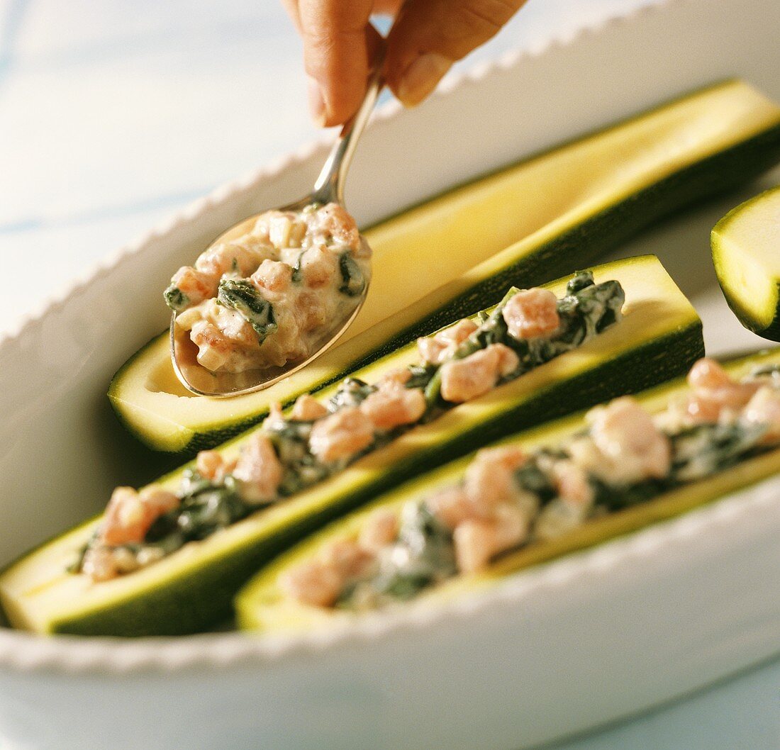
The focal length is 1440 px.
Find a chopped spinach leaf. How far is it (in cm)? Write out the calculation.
Position in the image: (248, 305)
Edges: (223, 279), (274, 331)
Apparent size = sqrt((274 - 223)**2 + (331 - 279)**2) = 73 px
Actual size ~ 1.6 cm
Distance = focal length * actual size / apparent size = 1440 * 1.6 / 73 = 31.6 cm
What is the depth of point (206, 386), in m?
0.320
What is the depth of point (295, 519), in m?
0.276
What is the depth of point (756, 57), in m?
0.391
